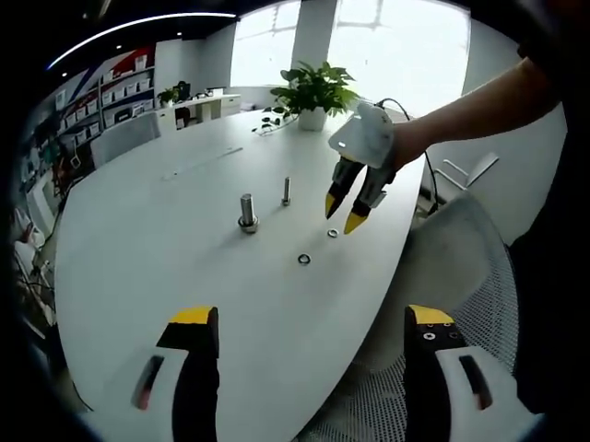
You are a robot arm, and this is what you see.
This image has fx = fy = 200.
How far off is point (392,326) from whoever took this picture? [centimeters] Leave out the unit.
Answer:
21.6
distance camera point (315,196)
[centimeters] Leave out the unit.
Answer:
42.5
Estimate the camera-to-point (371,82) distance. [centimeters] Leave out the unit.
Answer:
180.0
